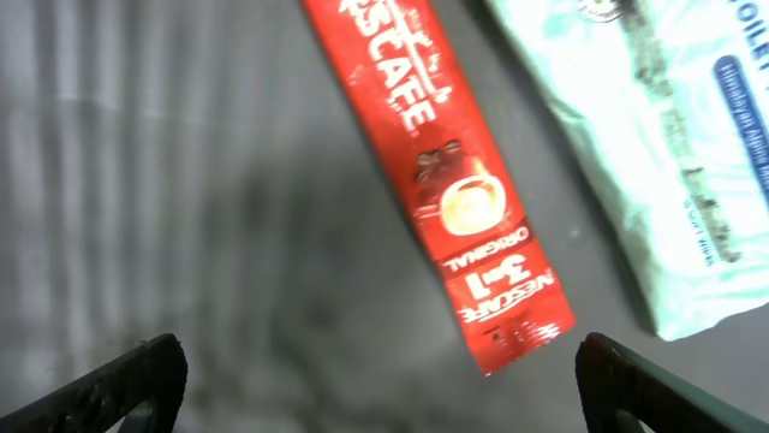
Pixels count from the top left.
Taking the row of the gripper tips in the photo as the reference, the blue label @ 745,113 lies above it.
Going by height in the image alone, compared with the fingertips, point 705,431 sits lower.
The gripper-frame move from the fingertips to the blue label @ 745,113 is 8cm to the right, 5cm up and 2cm forward.
